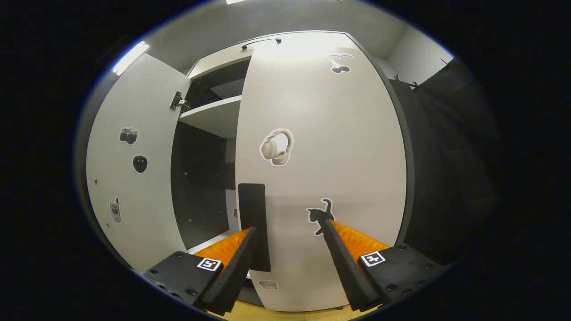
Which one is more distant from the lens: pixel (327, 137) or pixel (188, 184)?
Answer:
pixel (188, 184)
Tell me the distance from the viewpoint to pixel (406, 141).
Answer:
6.0 inches
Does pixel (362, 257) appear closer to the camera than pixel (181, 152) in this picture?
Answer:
yes
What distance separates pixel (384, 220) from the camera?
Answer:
5.9 inches
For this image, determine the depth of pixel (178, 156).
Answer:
11.6 inches
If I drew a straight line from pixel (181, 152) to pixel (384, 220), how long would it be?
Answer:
18.2 inches
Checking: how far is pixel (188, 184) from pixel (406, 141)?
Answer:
19.8 inches
